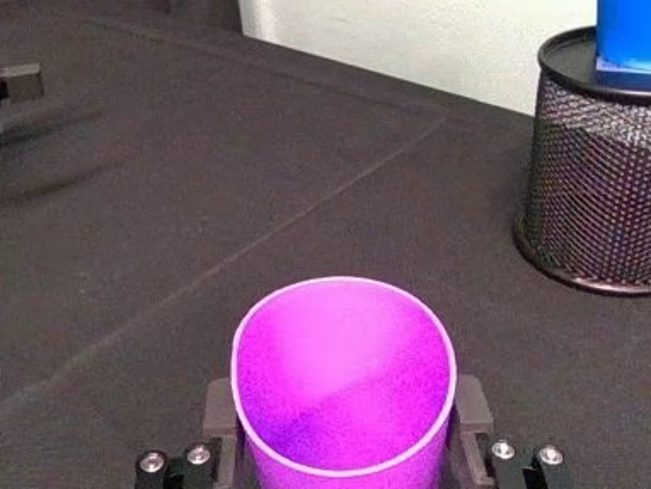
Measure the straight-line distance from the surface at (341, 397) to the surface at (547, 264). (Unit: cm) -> 17.8 centimeters
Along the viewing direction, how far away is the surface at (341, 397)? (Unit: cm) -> 18.2 centimeters
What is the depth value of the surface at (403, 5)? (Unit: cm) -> 83.5 centimeters
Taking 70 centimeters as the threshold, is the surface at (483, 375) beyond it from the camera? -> no
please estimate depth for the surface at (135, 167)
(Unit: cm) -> 43.8 centimeters
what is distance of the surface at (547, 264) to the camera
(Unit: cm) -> 32.5 centimeters
